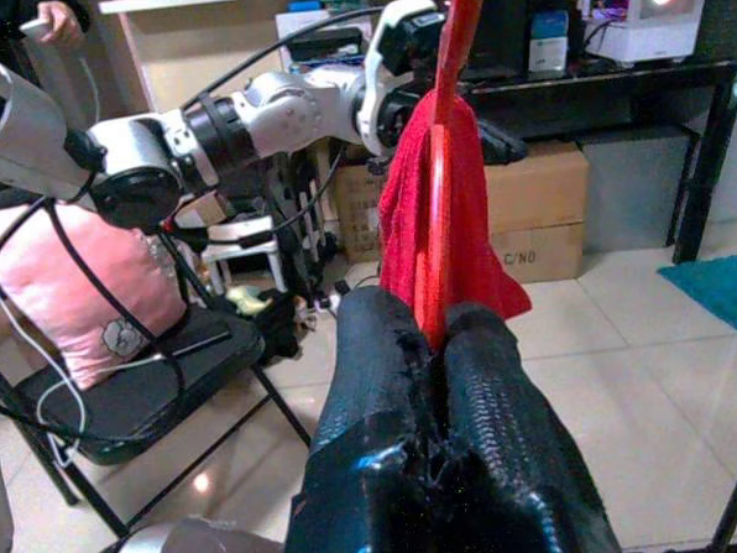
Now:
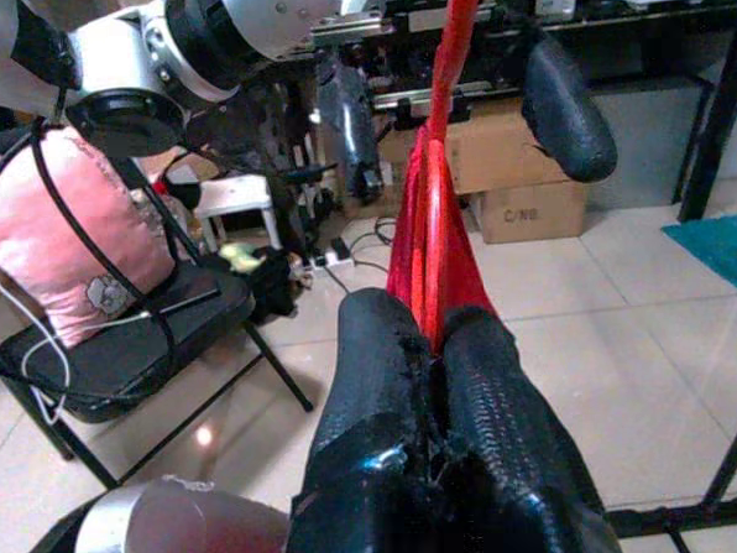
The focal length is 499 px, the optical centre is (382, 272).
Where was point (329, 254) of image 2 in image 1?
[333, 296]
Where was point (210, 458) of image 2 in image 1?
[217, 501]
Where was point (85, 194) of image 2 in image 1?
[105, 241]
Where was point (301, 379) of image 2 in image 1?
[305, 420]
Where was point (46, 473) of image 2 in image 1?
[49, 519]
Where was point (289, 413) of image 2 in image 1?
[294, 454]
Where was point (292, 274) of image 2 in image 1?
[297, 316]
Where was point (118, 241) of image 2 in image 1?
[134, 286]
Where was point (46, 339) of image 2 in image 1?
[62, 381]
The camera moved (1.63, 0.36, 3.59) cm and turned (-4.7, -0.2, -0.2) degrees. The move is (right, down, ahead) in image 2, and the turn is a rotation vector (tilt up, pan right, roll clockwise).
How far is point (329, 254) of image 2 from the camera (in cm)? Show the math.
In image 1: (333, 296)
Lens distortion: small
Without the rotation = (333, 296) rotated by (4.7, 0.2, 0.2) degrees = (335, 255)
Disparity in x = 335 − 329 = 6 px, too small to triangulate
Depth by eye ≈ 167.4 cm
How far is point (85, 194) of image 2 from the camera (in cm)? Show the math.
In image 1: (105, 241)
Lens distortion: small
Without the rotation = (105, 241) rotated by (4.7, 0.2, 0.2) degrees = (105, 199)
Disparity in x = 105 − 85 = 20 px
Pixels from centre = 105 − 382 = -277 px
Depth = (focal length × move right − pixels from centre × move ahead) ÷ disparity = (499 × 1.63 − (-277) × 3.59) ÷ 20 = (813.37 − (-994.43)) ÷ 20 = 1807.8 ÷ 20 = 90.4 cm
